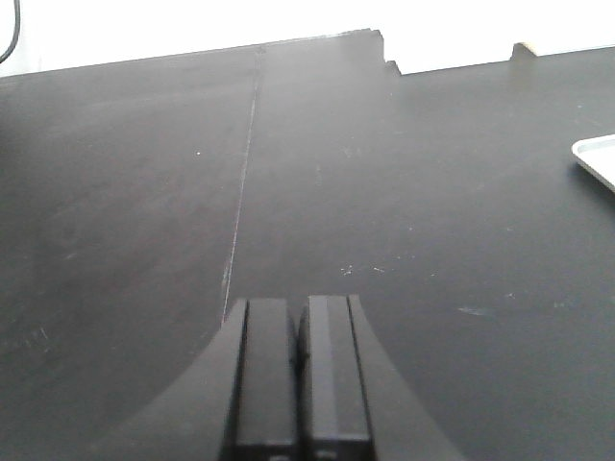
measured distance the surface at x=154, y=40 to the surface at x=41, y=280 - 520 millimeters
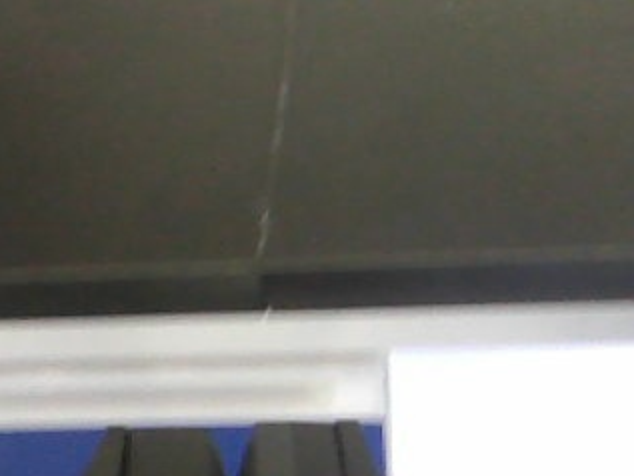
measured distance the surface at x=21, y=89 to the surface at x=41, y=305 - 160 millimeters
